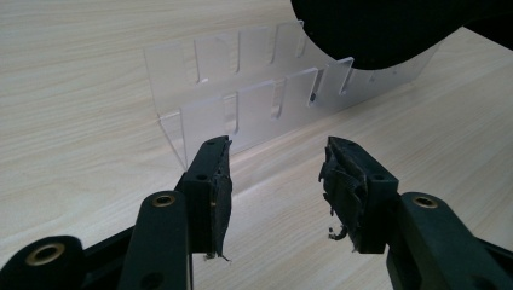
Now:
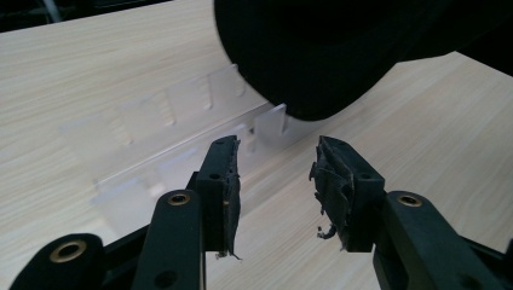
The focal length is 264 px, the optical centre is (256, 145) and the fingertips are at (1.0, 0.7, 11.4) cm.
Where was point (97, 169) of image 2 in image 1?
[161, 104]
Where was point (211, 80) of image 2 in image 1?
[278, 31]
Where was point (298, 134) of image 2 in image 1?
[353, 99]
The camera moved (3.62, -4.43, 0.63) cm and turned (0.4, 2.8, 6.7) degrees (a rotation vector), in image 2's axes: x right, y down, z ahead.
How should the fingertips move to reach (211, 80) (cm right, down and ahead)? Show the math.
Same point in image 1: (278, 31)
Lens distortion: small
Corrected for the turn = (278, 31) rotated by (-0.4, -2.8, -6.7) degrees = (252, 32)
Disparity in y = 32 - 80 = -48 px
Pixels from centre = 32 - 145 = -113 px
Depth = (focal length * move down - pixels from centre * move ahead) / disparity = (264 * (-4.43) - (-113) * 0.63) / (-48) = (-1169.52 - (-71.19)) / (-48) = -1098.33 / (-48) = 22.9 cm
Right of the camera = (x - centre x) * depth / focal length = (211 - 256) * 22.9 / 264 = -3.9 cm
Down from the camera = (y - centre y) * depth / focal length = (80 - 145) * 22.9 / 264 = -5.6 cm
From the fingertips = (right, down, depth) - fingertips = (-3.9, -5.6, 22.9) - (1.0, 0.7, 11.4) = (-4.9, -6.3, 11.5) cm
Between the fingers? no
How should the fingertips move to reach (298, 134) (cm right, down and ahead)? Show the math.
Same point in image 1: (353, 99)
Lens distortion: small
Corrected for the turn = (353, 99) rotated by (-0.4, -2.8, -6.7) degrees = (333, 92)
Disparity in y = 92 - 134 = -42 px
Pixels from centre = 92 - 145 = -53 px
Depth = (focal length * move down - pixels from centre * move ahead) / disparity = (264 * (-4.43) - (-53) * 0.63) / (-42) = (-1169.52 - (-33.39)) / (-42) = -1136.13 / (-42) = 27.1 cm
Right of the camera = (x - centre x) * depth / focal length = (298 - 256) * 27.1 / 264 = 4.3 cm
Down from the camera = (y - centre y) * depth / focal length = (134 - 145) * 27.1 / 264 = -1.1 cm
From the fingertips = (right, down, depth) - fingertips = (4.3, -1.1, 27.1) - (1.0, 0.7, 11.4) = (3.3, -1.8, 15.7) cm
Between the fingers? no
